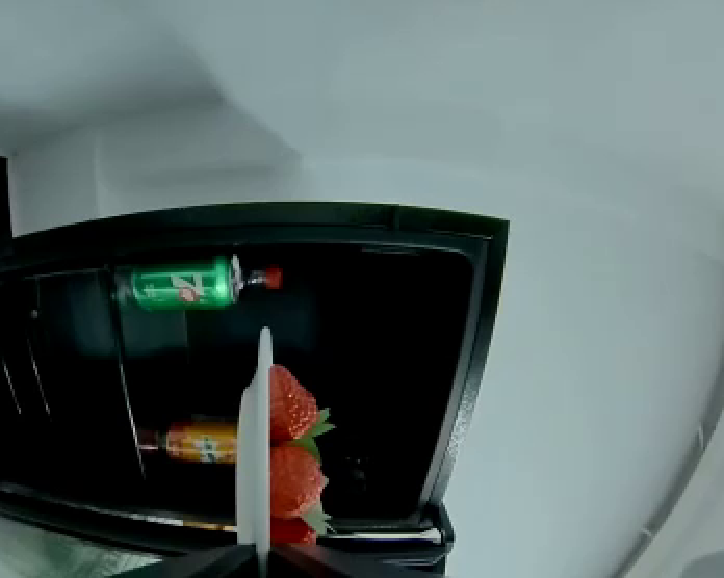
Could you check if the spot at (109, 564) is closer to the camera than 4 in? No
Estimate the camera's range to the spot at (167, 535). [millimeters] 241 mm
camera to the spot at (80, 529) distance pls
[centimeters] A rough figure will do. 21 cm
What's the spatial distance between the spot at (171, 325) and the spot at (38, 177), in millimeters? 606 mm
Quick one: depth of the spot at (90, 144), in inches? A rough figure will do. 22 in
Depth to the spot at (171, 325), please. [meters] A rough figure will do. 0.43 m
